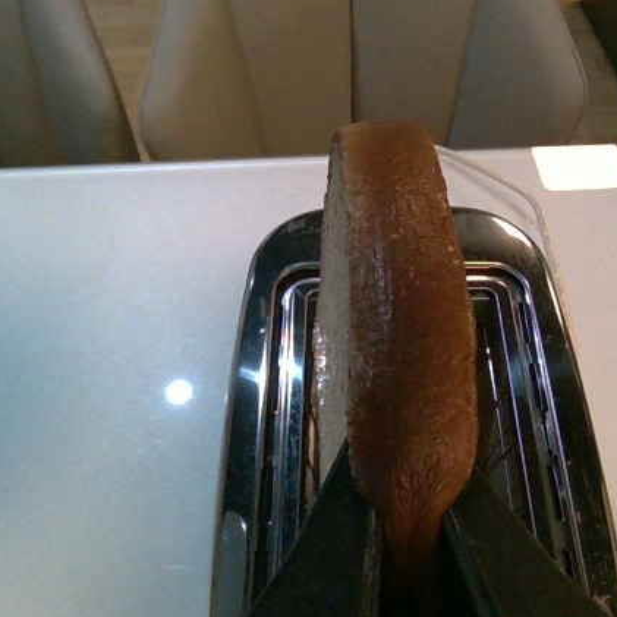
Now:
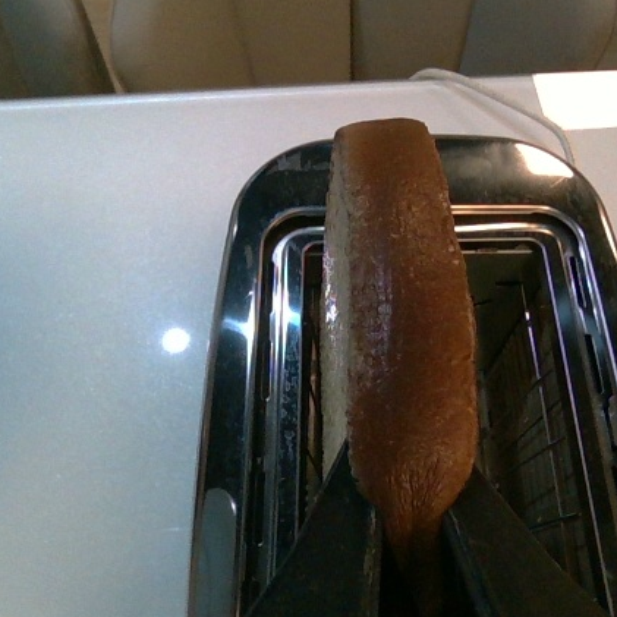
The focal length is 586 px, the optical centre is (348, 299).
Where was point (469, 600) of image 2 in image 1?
on the gripper
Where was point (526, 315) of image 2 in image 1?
[487, 350]
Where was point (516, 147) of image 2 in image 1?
[478, 216]
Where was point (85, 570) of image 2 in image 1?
[107, 583]
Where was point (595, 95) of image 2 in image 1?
[566, 167]
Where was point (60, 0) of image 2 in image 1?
[97, 83]
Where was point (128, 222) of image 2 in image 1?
[152, 275]
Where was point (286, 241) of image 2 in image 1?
[293, 288]
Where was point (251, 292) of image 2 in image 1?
[264, 329]
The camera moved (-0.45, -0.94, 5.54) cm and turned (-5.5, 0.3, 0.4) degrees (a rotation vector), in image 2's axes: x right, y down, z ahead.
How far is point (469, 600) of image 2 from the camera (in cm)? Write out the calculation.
Match in image 1: it moves with the camera, so can't triangulate
Depth by eye ~ 6.7 cm
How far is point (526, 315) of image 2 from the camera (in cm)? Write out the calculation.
Match in image 1: (487, 350)
Lens distortion: small
Corrected for the turn = (487, 350) rotated by (5.5, -0.3, -0.4) degrees = (483, 293)
Shift in x = 483 - 526 = -43 px
Pixels from centre = 483 - 348 = 135 px
Depth = (focal length * move right - pixels from centre * move ahead) / shift = (586 * (-0.45) - 135 * 5.54) / (-43) = (-263.7 - 747.9) / (-43) = -1011.6 / (-43) = 23.5 cm
